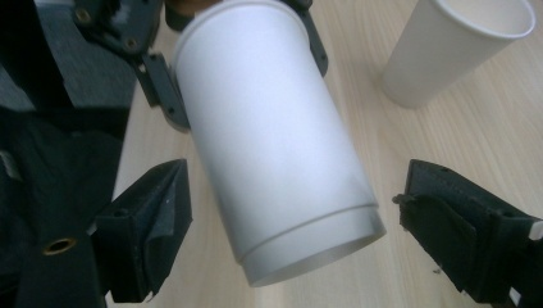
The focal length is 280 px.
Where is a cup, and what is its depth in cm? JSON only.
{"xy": [275, 146], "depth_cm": 10.6}
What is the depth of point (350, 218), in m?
0.099
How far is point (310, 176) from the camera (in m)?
0.102
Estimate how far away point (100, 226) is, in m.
0.062
